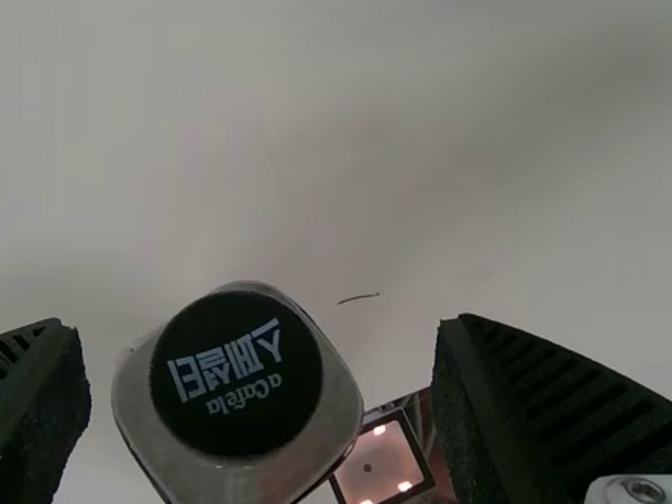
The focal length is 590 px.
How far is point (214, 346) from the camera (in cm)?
13.3
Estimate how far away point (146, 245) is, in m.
0.313
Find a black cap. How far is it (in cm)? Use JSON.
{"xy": [234, 372], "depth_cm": 13.2}
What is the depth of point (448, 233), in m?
0.331
